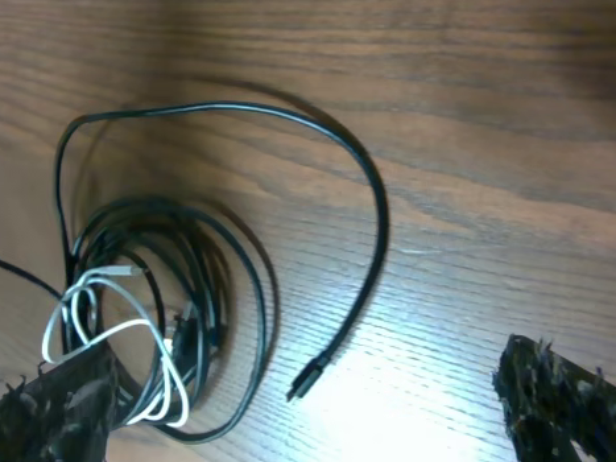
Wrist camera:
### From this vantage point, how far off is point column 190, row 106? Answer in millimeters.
That's 255 mm.

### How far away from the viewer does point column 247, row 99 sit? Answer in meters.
Around 0.241 m.

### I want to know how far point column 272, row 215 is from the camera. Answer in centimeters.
Roughly 24.0 cm from the viewpoint.

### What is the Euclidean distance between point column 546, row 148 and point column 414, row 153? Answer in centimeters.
~5.5 cm

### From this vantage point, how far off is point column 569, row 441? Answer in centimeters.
Around 8.3 cm.

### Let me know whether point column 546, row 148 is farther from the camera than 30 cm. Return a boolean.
False

